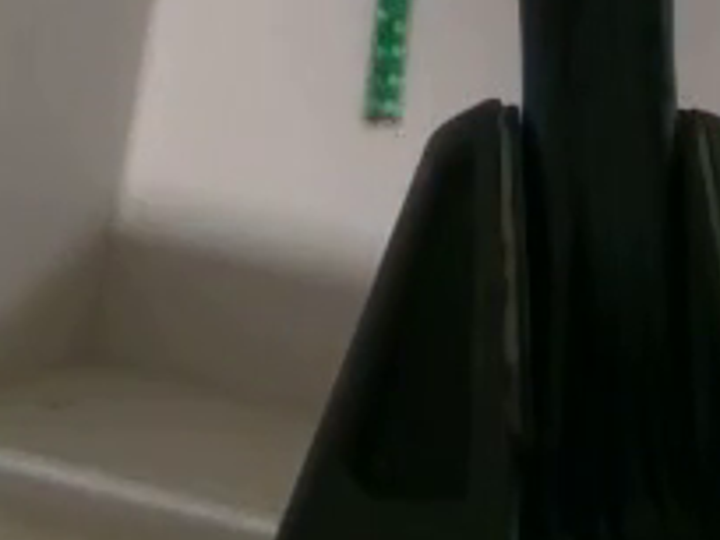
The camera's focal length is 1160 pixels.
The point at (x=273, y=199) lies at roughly 51.7 cm from the camera.
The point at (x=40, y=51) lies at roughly 44.2 cm from the camera.
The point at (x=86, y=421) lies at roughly 45.2 cm from the camera.
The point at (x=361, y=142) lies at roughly 50.4 cm from the camera.
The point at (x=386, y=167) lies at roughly 50.1 cm from the camera.
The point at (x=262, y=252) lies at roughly 52.1 cm from the camera.
